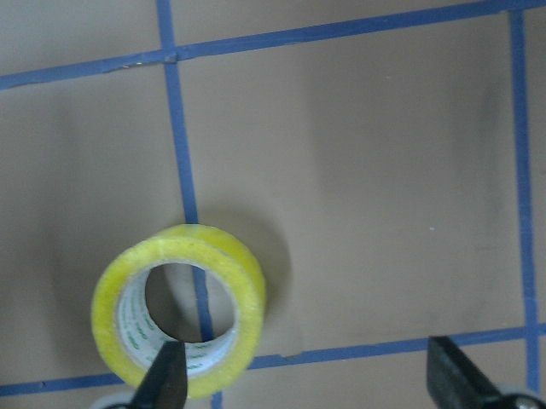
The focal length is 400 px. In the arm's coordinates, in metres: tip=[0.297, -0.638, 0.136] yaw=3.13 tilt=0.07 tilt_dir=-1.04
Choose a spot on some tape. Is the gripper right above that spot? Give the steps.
Tape: pixel (130, 340)
Where the gripper would land: (298, 271)
Error right in the image ≈ -0.116 m
Error up in the image ≈ -0.038 m
Image right, in the arm's axes = (cos(yaw), sin(yaw)) = (cos(3.13), sin(3.13)) = (-1.000, 0.012)
Image up, in the arm's axes = (-sin(yaw), cos(yaw)) = (-0.012, -1.000)
Move = error right × image right + error up × image up = -0.116 × (-1.000, 0.012) + (-0.038) × (-0.012, -1.000) = (0.116, 0.037) m
Goal = tip + move = (0.297, -0.638) + (0.116, 0.037) = (0.413, -0.601) m
Distance to move = √(0.116² + 0.037²) = 0.122 m
Lined up (within 0.02 m)? 0.122 ≥ 0.02, so no
